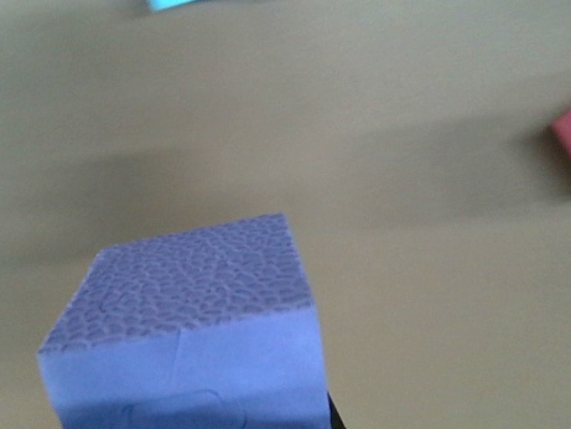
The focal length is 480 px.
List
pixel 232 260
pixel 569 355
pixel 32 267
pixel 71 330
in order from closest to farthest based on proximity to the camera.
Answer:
1. pixel 71 330
2. pixel 232 260
3. pixel 32 267
4. pixel 569 355

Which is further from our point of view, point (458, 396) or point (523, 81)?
point (458, 396)

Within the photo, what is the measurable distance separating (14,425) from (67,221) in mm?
216

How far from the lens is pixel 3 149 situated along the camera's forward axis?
10.91 inches

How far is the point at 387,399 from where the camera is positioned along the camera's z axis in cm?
39.5

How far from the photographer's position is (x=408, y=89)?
27.7 cm

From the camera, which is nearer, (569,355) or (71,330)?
(71,330)

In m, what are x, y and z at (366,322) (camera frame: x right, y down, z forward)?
(0.059, 0.080, 0.355)

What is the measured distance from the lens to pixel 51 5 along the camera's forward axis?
0.243m

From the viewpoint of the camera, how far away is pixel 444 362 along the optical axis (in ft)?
1.242

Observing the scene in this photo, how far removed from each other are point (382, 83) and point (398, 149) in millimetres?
41

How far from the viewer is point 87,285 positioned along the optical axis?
0.122m

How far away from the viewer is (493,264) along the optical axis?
13.25 inches

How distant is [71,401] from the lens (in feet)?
0.312

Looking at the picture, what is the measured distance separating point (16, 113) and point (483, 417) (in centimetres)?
42.2

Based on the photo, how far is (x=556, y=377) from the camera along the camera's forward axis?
393mm

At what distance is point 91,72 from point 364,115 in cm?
15.6

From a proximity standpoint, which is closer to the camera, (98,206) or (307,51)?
(307,51)

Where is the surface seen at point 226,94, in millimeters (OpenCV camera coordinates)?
(-34, -68, 271)

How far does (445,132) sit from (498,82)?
38 mm

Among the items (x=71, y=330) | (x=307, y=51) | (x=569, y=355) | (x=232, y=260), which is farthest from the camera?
(x=569, y=355)

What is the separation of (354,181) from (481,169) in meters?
0.077

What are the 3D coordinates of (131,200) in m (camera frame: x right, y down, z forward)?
(-0.097, -0.009, 0.297)
